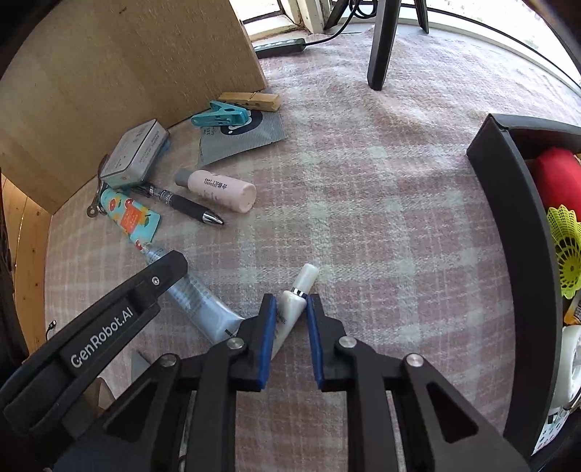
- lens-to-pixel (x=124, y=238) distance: 7 in
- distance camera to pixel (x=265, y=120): 6 in
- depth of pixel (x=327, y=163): 6 in
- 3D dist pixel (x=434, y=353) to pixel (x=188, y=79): 11 in
